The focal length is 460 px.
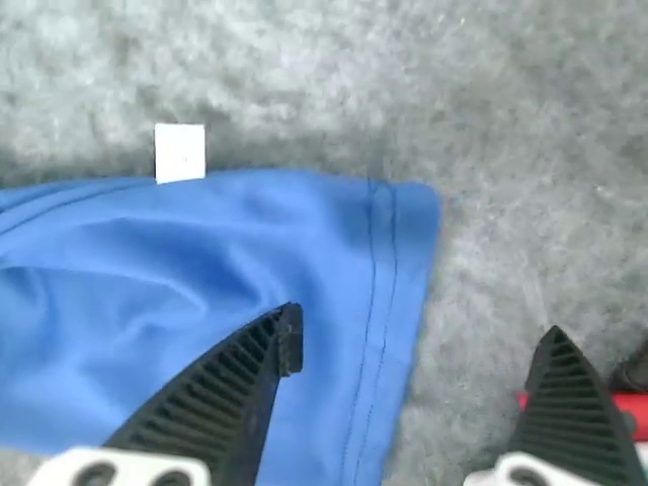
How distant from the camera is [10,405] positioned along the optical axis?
16.3 centimetres

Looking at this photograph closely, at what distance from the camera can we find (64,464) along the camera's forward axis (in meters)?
0.071

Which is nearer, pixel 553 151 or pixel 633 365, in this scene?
pixel 553 151

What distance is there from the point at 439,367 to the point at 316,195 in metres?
0.088

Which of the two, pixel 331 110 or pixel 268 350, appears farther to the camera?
pixel 331 110

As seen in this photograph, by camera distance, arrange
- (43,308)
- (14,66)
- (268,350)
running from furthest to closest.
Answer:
(43,308) > (14,66) > (268,350)

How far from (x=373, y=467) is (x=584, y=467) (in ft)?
0.446

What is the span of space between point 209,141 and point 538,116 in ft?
0.346

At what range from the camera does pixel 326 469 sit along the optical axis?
7.81 inches

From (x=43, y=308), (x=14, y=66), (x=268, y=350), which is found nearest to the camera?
(x=268, y=350)

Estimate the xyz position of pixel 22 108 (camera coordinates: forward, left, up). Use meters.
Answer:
(0.146, 0.099, 0.043)

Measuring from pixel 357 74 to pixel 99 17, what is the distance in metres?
0.078

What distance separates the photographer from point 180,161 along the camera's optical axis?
150 millimetres

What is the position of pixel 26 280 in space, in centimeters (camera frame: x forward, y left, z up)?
(16.4, 10.9, -1.3)

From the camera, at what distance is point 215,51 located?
0.139m

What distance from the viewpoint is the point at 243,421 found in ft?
0.294

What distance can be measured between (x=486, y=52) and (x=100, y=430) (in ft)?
0.599

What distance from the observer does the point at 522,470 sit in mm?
72

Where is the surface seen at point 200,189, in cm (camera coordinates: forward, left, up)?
(15.0, 4.3, 1.8)

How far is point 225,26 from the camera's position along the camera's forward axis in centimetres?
13.6

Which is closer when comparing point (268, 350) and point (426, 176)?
point (268, 350)

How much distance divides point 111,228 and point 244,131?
0.055 m

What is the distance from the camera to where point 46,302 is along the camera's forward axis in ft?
0.544
